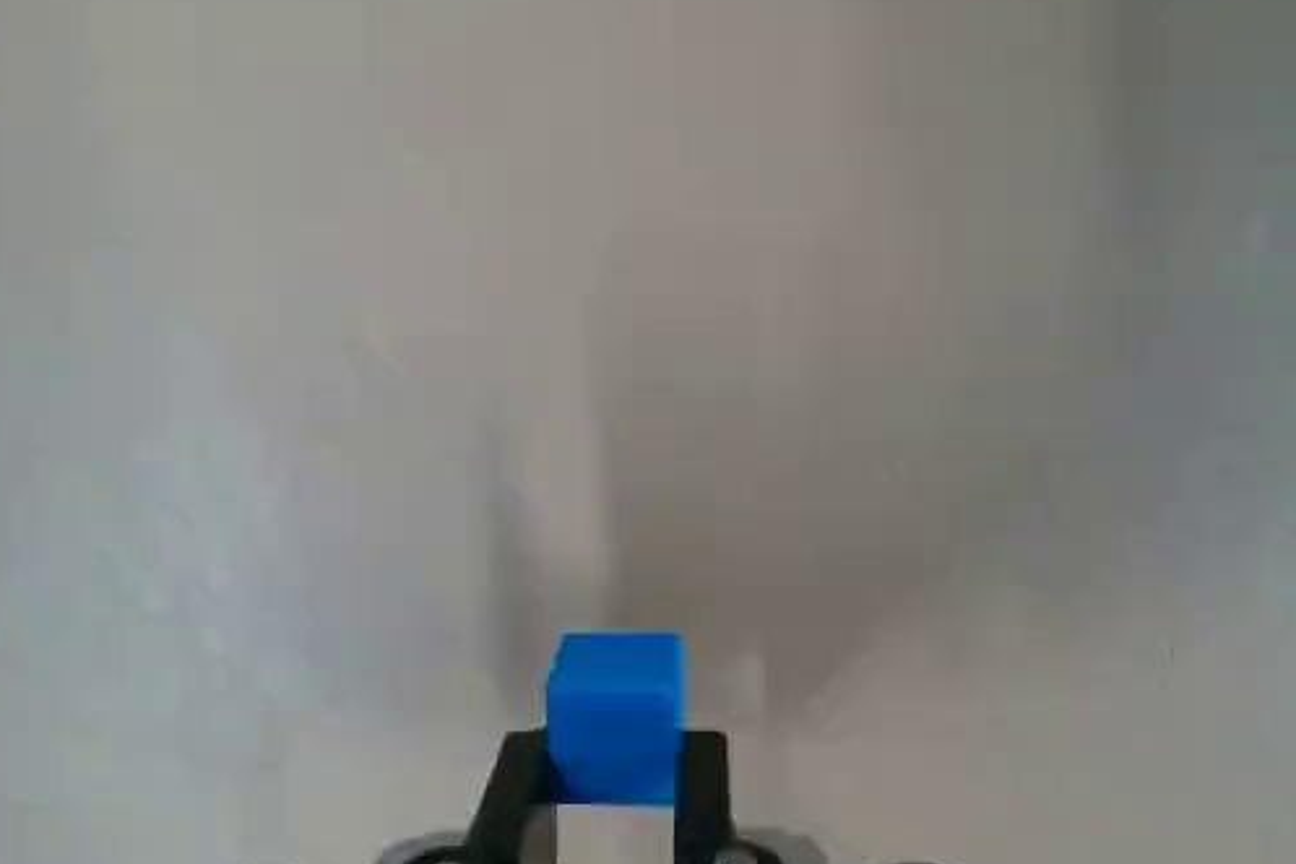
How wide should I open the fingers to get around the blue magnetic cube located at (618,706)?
1.9 cm
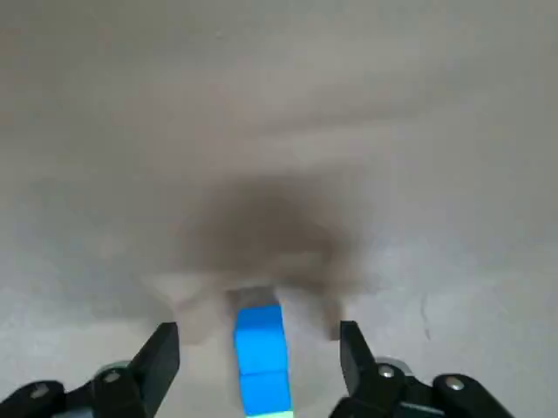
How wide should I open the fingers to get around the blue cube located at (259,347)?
2.0 cm
